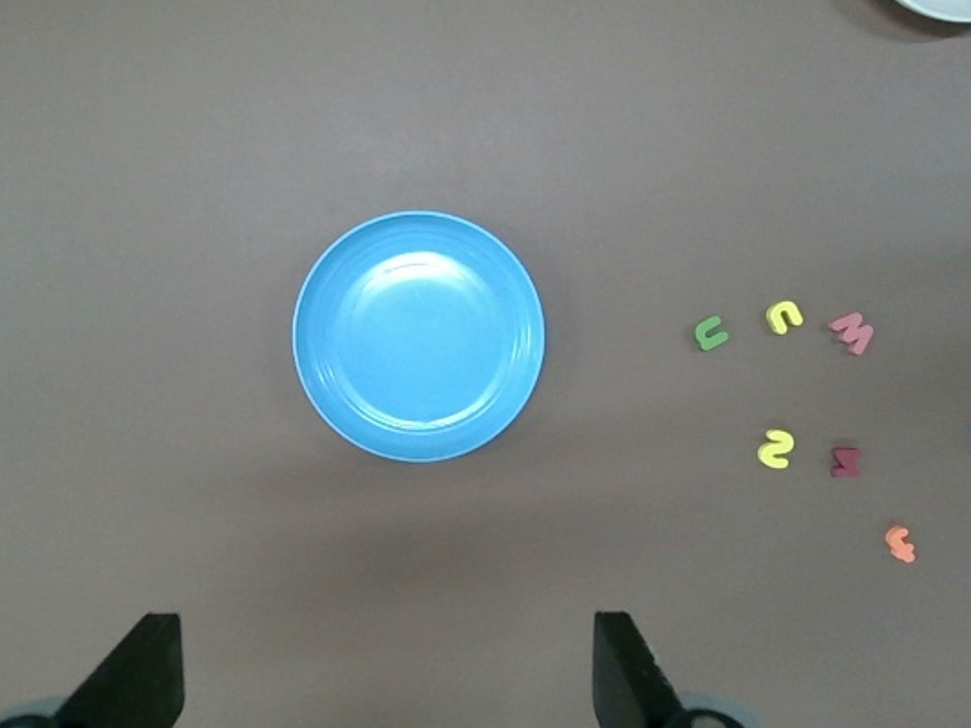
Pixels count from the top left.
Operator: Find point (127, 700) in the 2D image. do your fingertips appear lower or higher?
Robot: Higher.
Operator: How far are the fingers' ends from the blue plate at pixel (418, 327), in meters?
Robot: Approximately 0.411 meters.
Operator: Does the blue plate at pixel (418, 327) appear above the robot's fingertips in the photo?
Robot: Yes.
